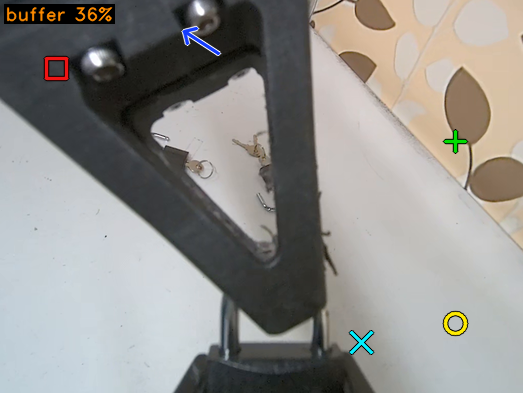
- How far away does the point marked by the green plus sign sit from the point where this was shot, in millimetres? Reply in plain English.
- The camera is 578 millimeters from the point marked by the green plus sign.
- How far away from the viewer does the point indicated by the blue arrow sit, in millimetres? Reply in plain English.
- 65 millimeters or so.
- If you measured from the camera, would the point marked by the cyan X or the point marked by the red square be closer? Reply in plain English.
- The point marked by the red square, I think.
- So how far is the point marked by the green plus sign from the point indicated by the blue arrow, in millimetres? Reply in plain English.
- Around 623 millimeters, point to point.
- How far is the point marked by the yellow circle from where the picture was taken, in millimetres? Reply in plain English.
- The camera is 387 millimeters from the point marked by the yellow circle.
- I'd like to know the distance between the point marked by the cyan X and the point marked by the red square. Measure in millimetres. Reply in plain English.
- About 347 millimeters apart.
